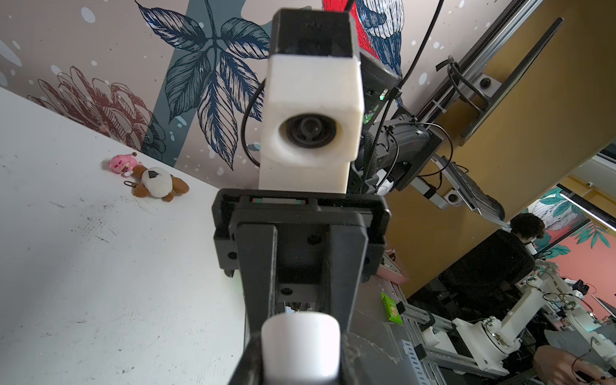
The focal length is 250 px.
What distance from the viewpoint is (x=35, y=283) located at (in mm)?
308

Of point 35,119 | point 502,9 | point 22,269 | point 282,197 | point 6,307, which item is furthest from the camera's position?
point 502,9

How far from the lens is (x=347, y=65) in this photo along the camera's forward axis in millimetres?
85

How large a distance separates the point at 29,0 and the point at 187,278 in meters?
0.562

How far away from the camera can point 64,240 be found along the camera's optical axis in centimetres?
36.1

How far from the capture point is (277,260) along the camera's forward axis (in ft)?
0.479

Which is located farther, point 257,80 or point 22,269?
point 257,80

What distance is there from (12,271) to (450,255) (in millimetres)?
1351

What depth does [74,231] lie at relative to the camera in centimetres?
37.8

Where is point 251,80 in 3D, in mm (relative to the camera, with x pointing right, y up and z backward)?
(-130, 239, -582)

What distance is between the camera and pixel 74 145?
1.588ft

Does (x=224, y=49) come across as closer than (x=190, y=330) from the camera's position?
No

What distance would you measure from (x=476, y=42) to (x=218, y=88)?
2.030ft

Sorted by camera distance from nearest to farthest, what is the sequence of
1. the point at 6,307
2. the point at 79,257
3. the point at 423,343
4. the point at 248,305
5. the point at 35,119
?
the point at 248,305
the point at 6,307
the point at 79,257
the point at 35,119
the point at 423,343

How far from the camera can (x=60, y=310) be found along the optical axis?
305 millimetres

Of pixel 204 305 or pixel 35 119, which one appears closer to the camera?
pixel 204 305

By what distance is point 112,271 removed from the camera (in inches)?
14.61

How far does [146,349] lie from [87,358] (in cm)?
6.3

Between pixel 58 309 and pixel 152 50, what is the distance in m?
0.467

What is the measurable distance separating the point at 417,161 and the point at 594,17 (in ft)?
2.399

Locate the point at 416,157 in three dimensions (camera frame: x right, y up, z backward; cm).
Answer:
(17.2, 5.2, -41.6)

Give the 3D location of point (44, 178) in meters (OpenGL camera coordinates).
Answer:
(-0.438, 0.021, -0.406)

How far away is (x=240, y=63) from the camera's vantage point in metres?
0.558
